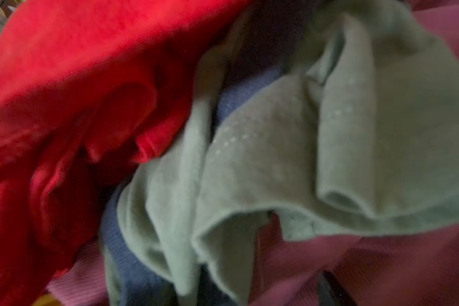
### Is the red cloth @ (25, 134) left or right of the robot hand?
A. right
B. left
B

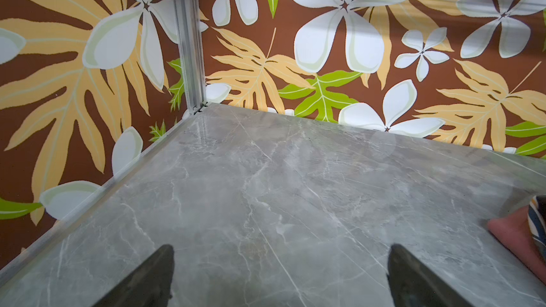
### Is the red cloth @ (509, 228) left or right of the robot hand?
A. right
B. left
A

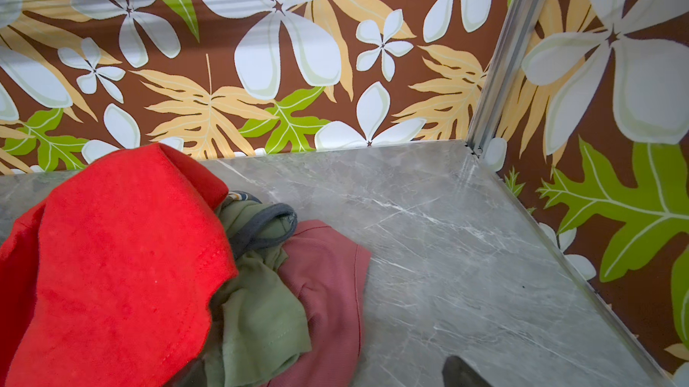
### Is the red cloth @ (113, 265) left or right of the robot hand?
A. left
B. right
A

